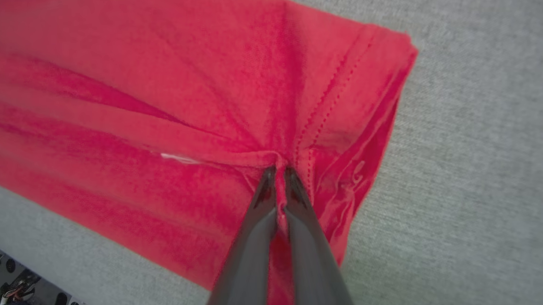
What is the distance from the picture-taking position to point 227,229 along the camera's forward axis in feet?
0.35

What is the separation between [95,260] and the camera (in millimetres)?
127

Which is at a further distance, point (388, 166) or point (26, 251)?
point (26, 251)

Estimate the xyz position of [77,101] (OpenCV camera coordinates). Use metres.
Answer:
(-0.108, -0.028, 0.123)

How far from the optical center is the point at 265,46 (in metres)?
0.10

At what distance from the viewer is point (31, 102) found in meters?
0.13

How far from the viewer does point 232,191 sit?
10.8cm

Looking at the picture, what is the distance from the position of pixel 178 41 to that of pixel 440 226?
0.15 m

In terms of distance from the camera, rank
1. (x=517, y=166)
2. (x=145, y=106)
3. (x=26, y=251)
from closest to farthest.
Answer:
(x=517, y=166)
(x=145, y=106)
(x=26, y=251)

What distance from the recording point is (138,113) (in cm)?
11.6

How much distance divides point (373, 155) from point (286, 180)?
3.8 cm

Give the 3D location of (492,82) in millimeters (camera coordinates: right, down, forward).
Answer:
(91, -29, 90)

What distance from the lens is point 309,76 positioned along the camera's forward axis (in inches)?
3.71

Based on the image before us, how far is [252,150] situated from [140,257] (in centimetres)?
8.6

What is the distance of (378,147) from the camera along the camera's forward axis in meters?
0.09

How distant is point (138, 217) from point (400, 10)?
0.16 meters

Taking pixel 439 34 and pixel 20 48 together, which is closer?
pixel 439 34

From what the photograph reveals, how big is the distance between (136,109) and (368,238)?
0.426 feet

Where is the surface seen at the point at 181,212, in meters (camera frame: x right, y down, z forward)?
(-0.045, 0.030, 0.112)

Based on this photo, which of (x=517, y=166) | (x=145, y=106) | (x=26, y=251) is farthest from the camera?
(x=26, y=251)

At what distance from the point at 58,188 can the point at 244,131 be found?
0.386ft

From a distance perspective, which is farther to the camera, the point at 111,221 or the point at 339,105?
the point at 111,221

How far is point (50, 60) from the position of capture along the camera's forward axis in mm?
125
